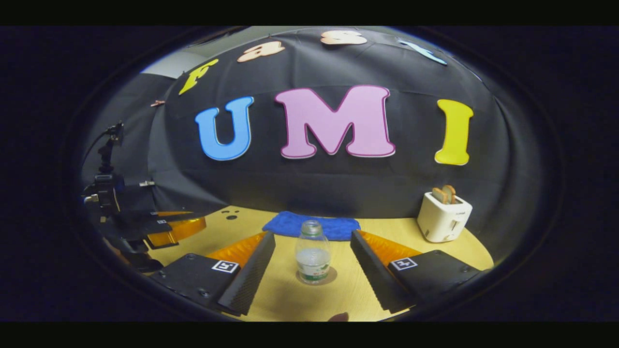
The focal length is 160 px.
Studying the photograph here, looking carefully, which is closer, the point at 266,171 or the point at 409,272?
the point at 409,272

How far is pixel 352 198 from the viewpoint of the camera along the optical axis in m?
0.636

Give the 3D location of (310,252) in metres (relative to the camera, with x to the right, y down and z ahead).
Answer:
(0.008, 0.123, 0.257)

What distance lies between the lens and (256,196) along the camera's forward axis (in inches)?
28.78

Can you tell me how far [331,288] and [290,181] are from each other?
48.7 cm

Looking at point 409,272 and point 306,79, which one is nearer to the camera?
point 409,272

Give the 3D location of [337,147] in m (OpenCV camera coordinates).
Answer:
(0.117, -0.176, 0.560)

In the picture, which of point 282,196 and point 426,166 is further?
point 282,196

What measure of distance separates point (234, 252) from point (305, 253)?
0.588 feet

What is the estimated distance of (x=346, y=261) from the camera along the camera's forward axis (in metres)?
0.419

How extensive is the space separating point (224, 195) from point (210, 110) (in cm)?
50.5

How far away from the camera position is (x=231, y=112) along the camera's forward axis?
1.904 feet

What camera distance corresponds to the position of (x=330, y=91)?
18.96 inches

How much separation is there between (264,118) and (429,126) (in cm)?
66.3

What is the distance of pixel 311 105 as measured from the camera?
0.514 metres

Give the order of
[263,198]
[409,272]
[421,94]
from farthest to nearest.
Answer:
1. [263,198]
2. [421,94]
3. [409,272]

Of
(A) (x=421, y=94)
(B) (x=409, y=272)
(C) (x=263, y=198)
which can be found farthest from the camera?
(C) (x=263, y=198)

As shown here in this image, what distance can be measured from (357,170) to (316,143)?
0.192 meters

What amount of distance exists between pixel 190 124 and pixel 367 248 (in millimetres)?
930

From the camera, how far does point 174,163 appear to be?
2.163ft

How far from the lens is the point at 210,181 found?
724 mm

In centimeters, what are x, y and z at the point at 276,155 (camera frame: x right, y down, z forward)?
(-11.8, -15.4, 62.7)

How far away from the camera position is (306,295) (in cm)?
29.3
